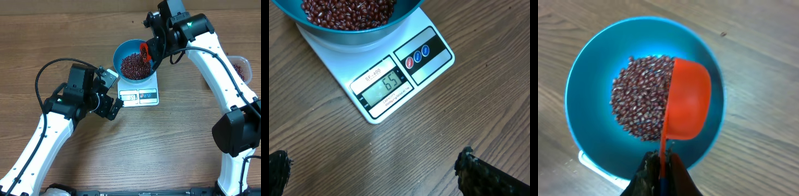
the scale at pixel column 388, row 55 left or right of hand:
right
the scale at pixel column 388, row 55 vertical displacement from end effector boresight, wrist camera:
2.1cm up
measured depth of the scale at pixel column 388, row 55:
22.8cm
